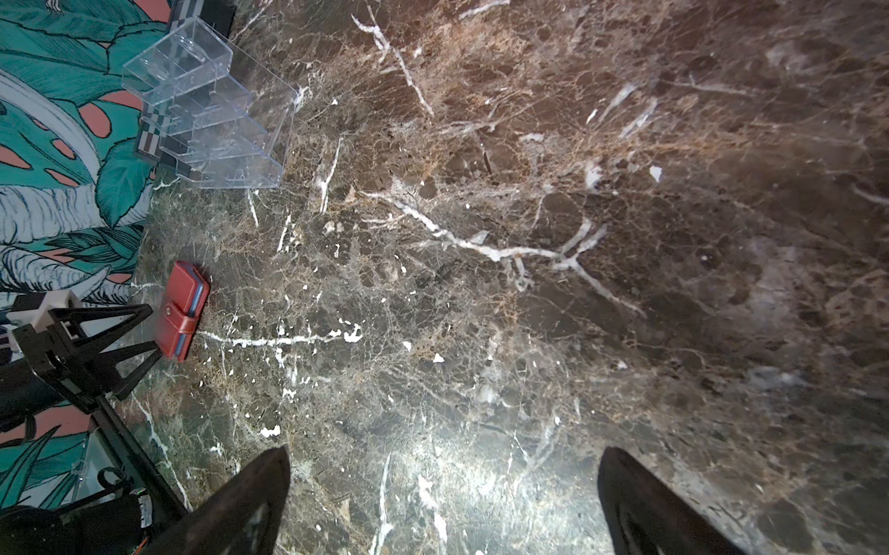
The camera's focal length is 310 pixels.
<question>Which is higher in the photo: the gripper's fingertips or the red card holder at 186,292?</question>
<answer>the red card holder at 186,292</answer>
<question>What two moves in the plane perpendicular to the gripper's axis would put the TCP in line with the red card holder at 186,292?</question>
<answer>12.8 in left, then 3.8 in down</answer>
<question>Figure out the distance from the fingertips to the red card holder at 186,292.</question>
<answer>17.5 in</answer>
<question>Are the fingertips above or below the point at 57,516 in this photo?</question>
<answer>above</answer>
